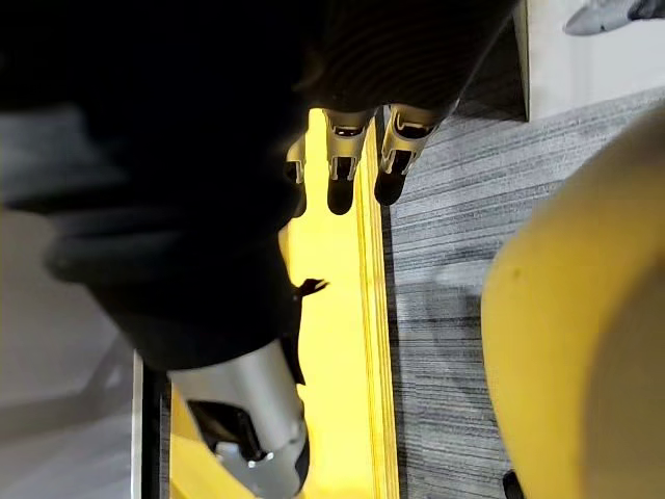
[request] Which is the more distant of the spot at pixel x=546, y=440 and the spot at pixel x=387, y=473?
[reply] spot at pixel x=387, y=473
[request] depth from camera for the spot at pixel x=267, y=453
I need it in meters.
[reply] 0.08
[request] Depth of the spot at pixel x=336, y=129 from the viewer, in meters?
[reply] 0.12
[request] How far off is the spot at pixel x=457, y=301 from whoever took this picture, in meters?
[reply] 0.55
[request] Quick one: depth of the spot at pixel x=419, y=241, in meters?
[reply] 0.59
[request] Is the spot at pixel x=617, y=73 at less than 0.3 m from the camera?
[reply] No.
